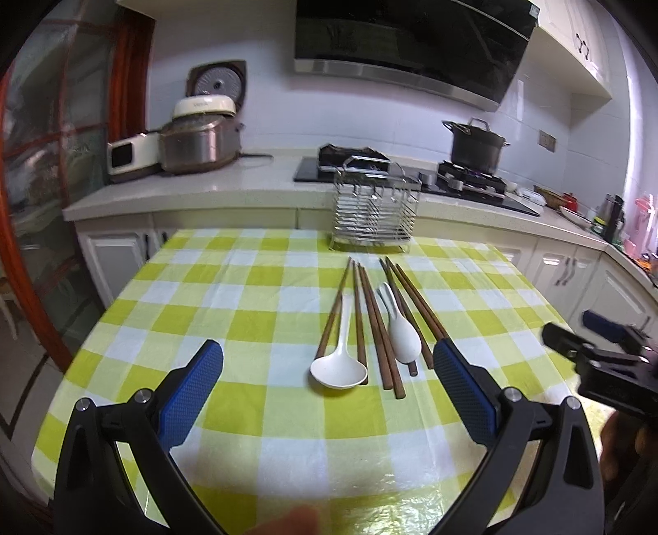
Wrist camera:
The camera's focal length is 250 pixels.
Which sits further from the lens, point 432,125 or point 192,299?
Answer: point 432,125
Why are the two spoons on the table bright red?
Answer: The two spoons aren't red; they are white.
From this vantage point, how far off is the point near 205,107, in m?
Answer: 0.583 metres
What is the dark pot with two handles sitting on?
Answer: The dark pot is sitting on the stove on the counter.
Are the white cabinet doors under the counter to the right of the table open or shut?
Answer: The white cabinet doors under the counter on the right are shut.
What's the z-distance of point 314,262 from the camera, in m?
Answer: 0.444 metres
